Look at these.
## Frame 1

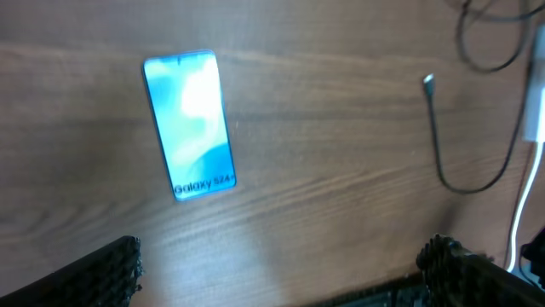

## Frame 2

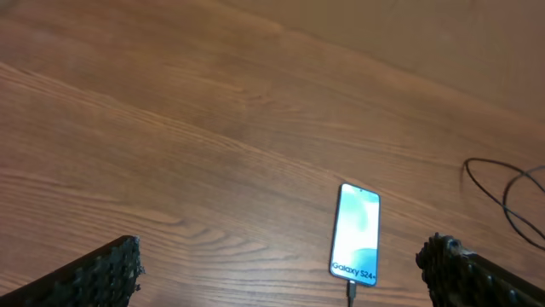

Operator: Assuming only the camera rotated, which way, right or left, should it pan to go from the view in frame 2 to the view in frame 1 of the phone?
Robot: right
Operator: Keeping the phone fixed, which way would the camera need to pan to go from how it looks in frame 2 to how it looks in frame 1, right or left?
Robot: right
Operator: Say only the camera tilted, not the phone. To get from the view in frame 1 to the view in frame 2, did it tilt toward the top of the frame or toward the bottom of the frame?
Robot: toward the top of the frame
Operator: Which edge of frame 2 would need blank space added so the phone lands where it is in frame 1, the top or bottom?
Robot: bottom
